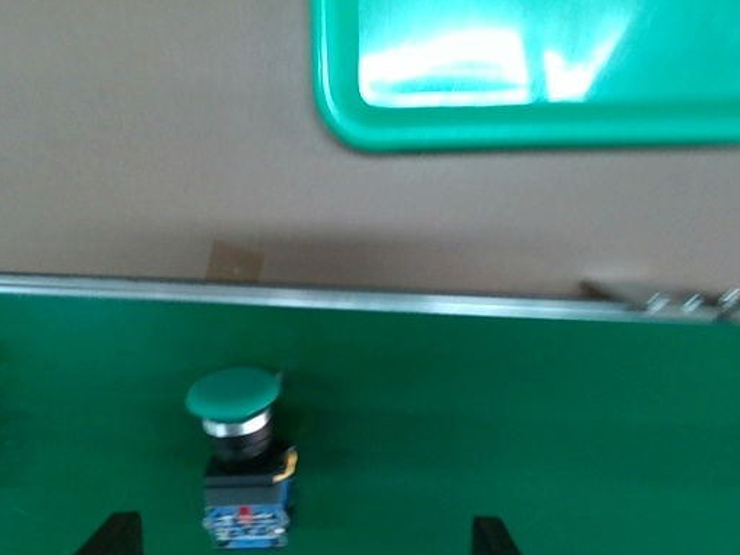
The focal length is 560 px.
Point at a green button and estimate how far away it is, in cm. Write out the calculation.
Pixel: (231, 395)
Edge pixels: (188, 395), (278, 395)
Span in pixels = 278 - 188 = 90 px
Physical span ~ 3.8 cm
Distance from the camera = focal length * physical span / span in pixels = 560 * 3.8 / 90 = 23.6 cm
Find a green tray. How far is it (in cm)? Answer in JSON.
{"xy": [431, 61], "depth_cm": 27.6}
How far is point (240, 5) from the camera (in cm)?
27.2
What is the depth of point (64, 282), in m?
0.247
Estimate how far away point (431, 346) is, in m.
0.241
